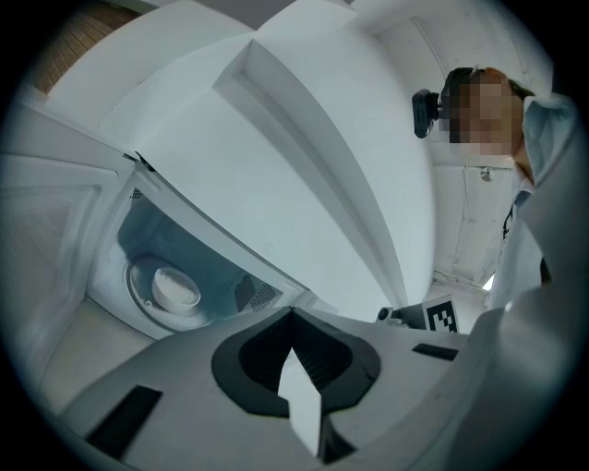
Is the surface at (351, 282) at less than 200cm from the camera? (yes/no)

yes

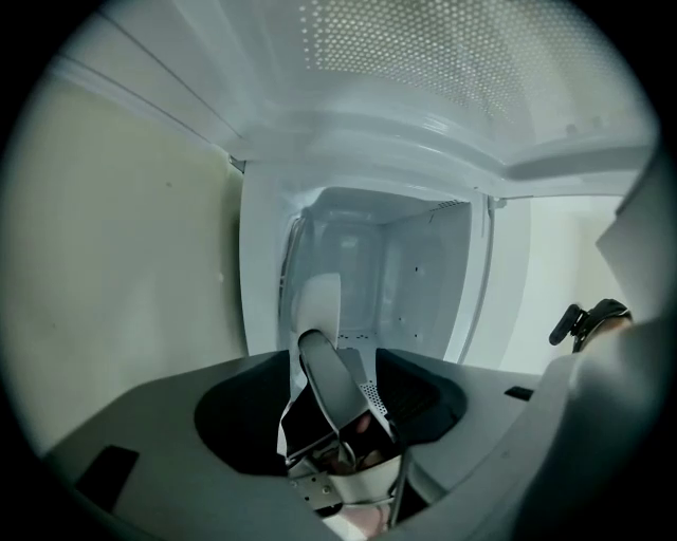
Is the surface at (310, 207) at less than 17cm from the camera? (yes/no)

no

